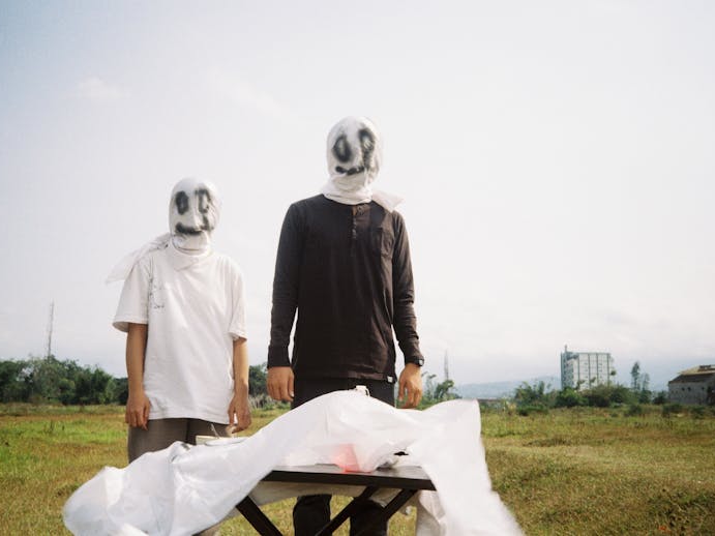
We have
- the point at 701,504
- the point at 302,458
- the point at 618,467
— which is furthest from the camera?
the point at 618,467

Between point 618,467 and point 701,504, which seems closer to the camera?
point 701,504

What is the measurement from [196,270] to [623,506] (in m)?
4.03

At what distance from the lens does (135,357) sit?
274cm

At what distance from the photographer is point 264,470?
6.13 feet

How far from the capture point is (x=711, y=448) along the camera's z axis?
909 cm

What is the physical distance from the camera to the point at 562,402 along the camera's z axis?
19753 mm

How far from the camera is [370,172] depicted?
115 inches

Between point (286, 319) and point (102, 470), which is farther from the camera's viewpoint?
point (286, 319)

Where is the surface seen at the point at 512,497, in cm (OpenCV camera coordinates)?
(149, 220, 658)

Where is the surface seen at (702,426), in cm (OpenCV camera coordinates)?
(575, 265, 1152)

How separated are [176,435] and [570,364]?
43.8 m

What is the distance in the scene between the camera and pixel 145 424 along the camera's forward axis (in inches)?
106

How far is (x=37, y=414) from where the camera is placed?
17.9m

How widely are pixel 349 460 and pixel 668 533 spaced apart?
360 centimetres

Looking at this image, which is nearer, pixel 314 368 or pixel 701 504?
pixel 314 368

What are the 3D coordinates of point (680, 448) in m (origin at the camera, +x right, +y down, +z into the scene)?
(4.40, 2.46, 9.39)

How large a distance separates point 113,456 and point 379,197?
30.5 ft

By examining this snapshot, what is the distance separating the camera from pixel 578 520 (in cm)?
520

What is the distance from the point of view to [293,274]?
2805 millimetres

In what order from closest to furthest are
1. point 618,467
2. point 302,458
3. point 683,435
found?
point 302,458, point 618,467, point 683,435

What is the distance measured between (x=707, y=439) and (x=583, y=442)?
1764mm

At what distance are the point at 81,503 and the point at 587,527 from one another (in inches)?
162
